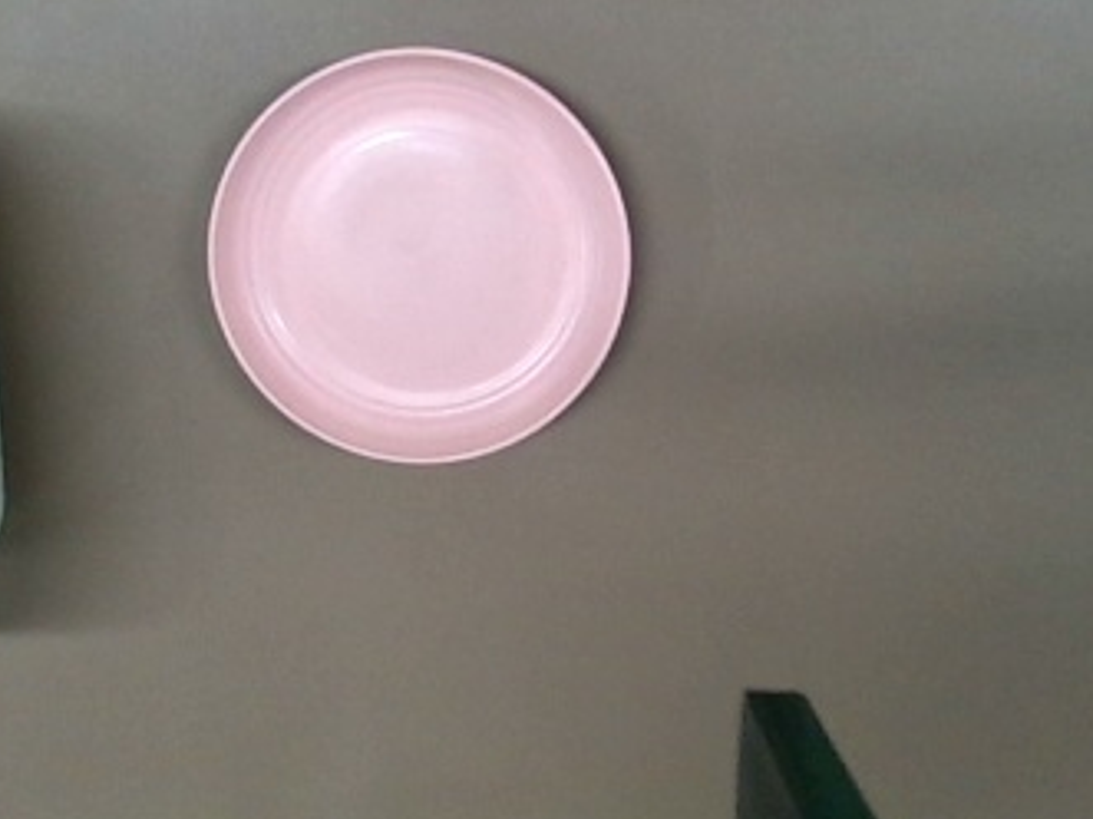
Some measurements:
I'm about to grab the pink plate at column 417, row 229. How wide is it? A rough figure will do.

Side to side, the width of the pink plate at column 417, row 229 is about 20 cm.

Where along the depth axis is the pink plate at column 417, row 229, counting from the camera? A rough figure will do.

The estimated depth of the pink plate at column 417, row 229 from the camera is 62 cm.

